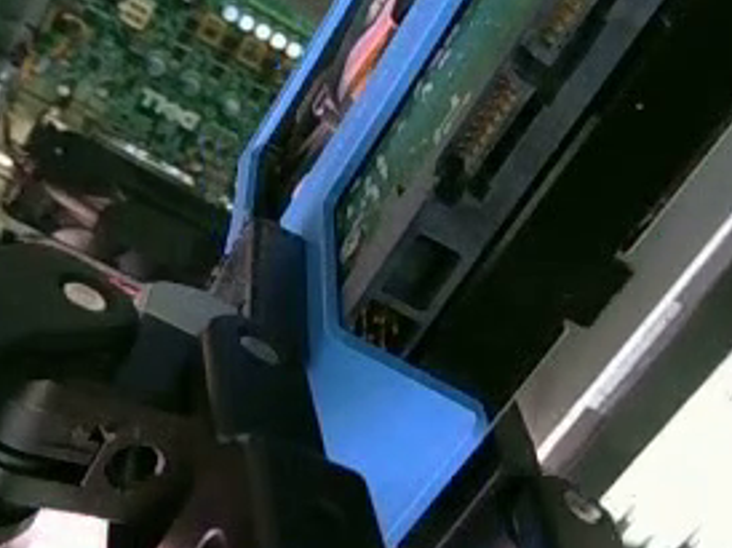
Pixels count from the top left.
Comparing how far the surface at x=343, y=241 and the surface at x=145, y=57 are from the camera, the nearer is the surface at x=343, y=241.
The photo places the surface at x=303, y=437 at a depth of 0.103 m.
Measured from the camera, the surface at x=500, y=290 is 0.135 m away.
